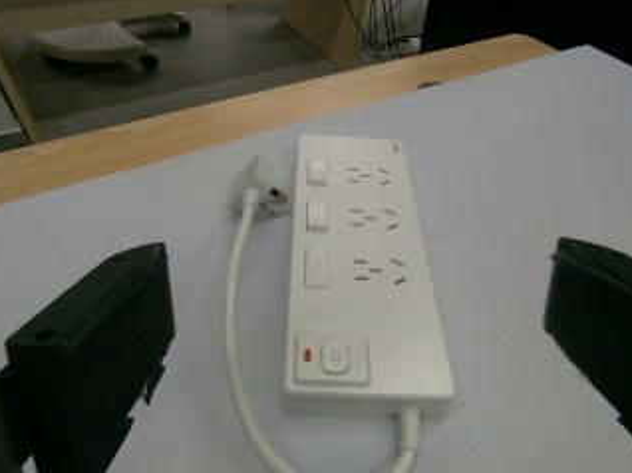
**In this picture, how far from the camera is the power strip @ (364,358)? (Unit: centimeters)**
22.0 centimeters or so.

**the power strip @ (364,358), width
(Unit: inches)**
Approximately 3.3 inches.

